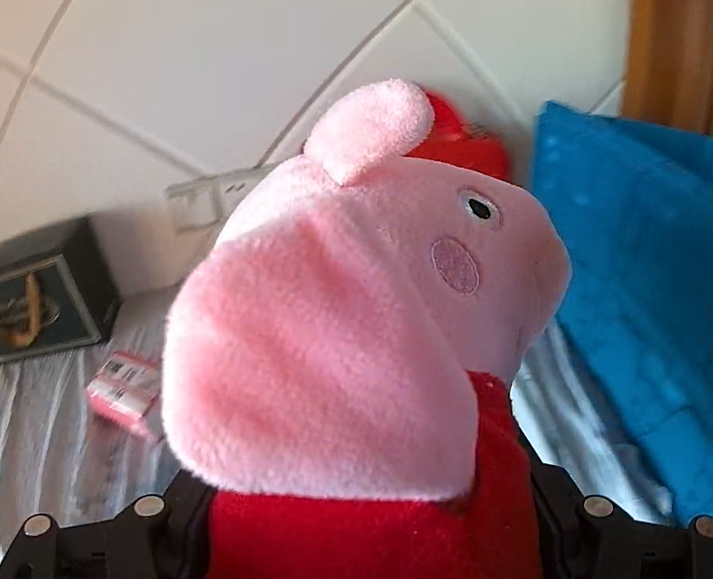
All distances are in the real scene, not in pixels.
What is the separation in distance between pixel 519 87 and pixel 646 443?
60.4cm

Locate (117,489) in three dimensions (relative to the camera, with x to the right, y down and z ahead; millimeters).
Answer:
(-270, 217, 364)

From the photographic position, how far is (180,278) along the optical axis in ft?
2.217

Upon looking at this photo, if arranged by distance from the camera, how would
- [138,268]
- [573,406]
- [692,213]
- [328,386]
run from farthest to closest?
[138,268], [573,406], [692,213], [328,386]

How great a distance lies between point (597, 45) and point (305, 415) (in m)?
0.875

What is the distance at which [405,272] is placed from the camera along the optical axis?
0.084m

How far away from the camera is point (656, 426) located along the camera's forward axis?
294 mm

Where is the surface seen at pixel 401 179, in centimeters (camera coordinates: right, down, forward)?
(1.1, -2.8, 10.1)

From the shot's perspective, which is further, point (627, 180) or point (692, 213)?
point (627, 180)

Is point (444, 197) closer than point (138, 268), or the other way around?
point (444, 197)

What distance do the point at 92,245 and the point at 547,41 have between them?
844 mm

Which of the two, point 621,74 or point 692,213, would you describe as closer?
point 692,213

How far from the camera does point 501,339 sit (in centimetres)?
9.6

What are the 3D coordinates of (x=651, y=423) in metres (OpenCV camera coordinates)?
(0.281, 0.123, 0.304)

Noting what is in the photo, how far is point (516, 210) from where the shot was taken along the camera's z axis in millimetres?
120

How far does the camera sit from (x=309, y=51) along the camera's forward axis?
530 mm

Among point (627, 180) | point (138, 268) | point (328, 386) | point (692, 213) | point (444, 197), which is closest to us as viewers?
point (328, 386)

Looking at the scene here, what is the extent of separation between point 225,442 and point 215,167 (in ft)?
1.966

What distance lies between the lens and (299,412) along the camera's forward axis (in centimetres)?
6.8

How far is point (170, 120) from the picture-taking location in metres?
0.530

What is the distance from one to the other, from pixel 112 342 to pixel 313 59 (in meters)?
0.526

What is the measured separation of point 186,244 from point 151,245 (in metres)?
0.062

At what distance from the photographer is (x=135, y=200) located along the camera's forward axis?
1.894 feet
